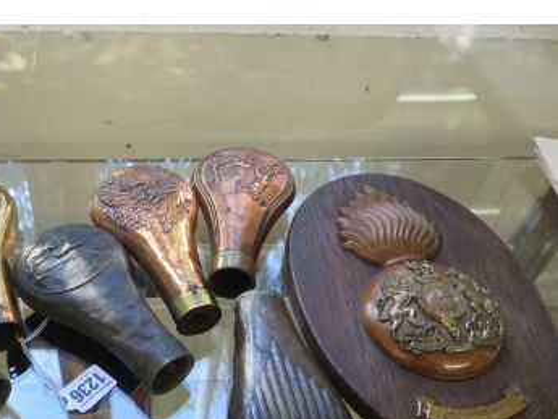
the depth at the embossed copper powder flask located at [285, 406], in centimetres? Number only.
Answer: 78.6
